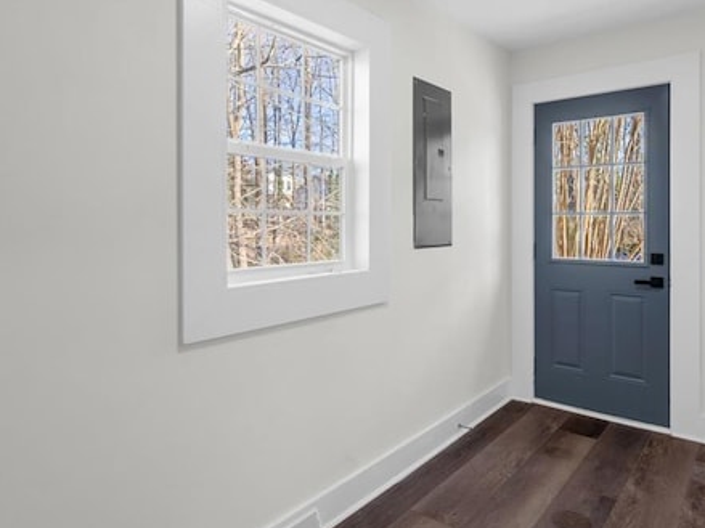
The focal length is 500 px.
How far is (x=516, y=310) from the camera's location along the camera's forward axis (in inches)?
135

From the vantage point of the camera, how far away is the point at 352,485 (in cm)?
223

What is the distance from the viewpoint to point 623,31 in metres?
2.83

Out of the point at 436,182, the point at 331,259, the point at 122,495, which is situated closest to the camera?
the point at 122,495

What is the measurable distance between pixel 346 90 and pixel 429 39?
70cm

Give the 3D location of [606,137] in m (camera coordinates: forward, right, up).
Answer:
(2.97, 1.58, 0.79)

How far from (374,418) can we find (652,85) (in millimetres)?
2442

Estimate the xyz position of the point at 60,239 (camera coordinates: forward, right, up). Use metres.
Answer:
(1.35, -0.75, 0.07)

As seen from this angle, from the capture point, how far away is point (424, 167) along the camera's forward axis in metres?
2.59

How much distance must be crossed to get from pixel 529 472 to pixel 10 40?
2623 millimetres

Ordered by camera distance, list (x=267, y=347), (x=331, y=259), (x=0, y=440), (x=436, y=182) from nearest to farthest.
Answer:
(x=0, y=440) → (x=267, y=347) → (x=331, y=259) → (x=436, y=182)

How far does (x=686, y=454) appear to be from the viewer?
259cm

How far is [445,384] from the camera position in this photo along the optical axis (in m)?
2.84

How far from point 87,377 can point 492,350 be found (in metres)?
2.48

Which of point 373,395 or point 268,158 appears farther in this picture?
point 373,395

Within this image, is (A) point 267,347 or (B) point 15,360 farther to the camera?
(A) point 267,347

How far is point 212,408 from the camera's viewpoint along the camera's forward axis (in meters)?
1.73

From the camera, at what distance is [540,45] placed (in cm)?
318

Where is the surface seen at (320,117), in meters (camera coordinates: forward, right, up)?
(2.17, -0.14, 0.64)

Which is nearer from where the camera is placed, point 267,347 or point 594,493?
point 267,347

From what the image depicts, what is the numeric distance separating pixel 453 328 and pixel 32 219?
2.17m

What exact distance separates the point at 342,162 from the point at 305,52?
19.5 inches

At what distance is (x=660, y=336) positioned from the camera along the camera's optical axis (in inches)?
112
